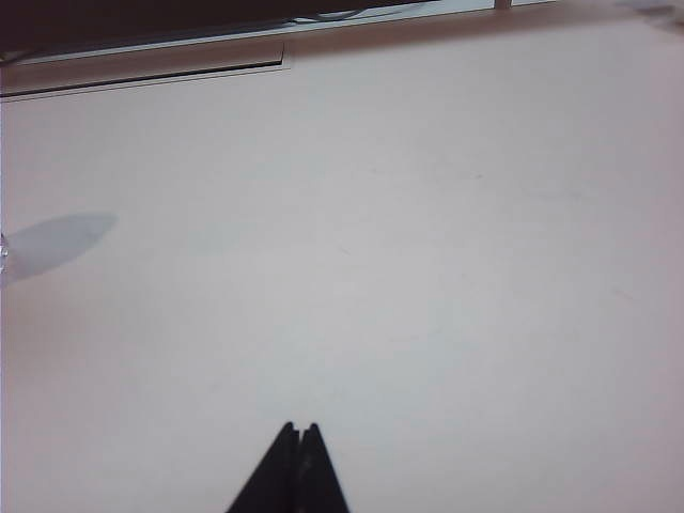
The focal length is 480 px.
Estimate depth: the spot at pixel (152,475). about 210 mm
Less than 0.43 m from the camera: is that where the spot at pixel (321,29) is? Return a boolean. false
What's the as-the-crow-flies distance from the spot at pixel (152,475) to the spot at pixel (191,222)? about 190 mm
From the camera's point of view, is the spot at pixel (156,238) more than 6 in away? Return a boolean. true
